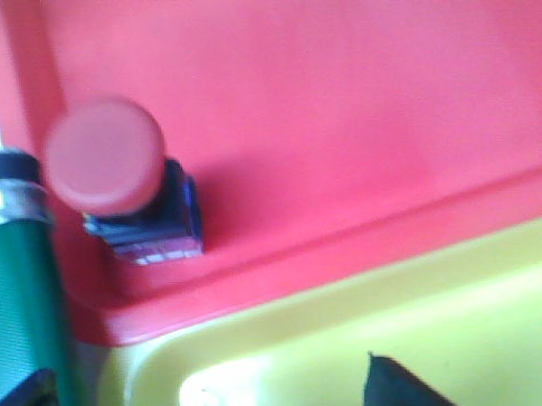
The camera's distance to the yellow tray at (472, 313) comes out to 219 mm.
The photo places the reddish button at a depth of 171 mm.
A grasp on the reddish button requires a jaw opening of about 37 mm.
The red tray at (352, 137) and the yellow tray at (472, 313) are 89 mm apart.
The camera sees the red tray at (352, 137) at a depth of 245 mm.
